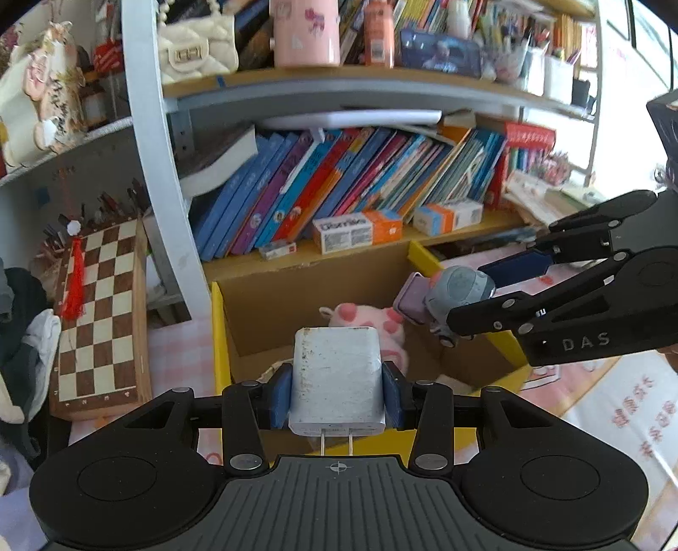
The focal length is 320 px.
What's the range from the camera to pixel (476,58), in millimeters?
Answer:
That's 379 mm.
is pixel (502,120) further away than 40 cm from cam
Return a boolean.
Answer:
True
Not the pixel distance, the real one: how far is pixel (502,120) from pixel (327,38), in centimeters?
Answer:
It's about 48.7 cm.
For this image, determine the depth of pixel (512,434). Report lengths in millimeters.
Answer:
Maybe 64 mm.
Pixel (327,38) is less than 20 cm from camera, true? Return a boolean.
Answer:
False
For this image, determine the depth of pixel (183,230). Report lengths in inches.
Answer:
14.6 in or so.
